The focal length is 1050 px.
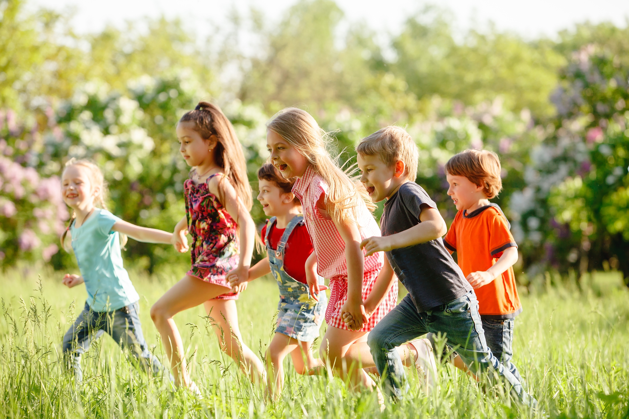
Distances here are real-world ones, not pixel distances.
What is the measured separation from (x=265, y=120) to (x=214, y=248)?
12838 mm

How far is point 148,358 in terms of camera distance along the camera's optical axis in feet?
20.8

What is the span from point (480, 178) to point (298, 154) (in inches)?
45.5

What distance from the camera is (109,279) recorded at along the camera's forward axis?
6902 millimetres

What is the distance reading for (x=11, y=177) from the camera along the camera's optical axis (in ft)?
60.8

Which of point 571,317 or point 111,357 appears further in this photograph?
point 571,317

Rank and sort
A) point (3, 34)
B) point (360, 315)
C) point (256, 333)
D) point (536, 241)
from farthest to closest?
point (3, 34), point (536, 241), point (256, 333), point (360, 315)

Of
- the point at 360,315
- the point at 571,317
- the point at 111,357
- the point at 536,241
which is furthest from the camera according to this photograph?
the point at 536,241

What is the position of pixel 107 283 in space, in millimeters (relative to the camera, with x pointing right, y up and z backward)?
(-1358, -487, -6887)

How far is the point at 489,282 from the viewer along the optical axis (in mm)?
5340

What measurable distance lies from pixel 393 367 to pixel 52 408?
63.9 inches

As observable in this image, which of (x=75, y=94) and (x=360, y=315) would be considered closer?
(x=360, y=315)

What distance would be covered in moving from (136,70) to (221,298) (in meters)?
32.7

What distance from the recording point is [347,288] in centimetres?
512

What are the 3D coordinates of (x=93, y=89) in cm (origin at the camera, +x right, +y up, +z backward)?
(-419, 227, -1991)

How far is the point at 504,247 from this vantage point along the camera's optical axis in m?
5.66

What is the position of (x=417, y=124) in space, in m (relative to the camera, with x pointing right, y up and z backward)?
(2.16, 1.77, -22.02)

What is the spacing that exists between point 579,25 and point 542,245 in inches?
2326

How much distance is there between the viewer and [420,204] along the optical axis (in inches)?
187

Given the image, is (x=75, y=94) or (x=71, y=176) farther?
(x=75, y=94)

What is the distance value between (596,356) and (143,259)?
12.8m

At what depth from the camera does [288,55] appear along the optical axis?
5844 centimetres

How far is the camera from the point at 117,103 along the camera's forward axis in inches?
771
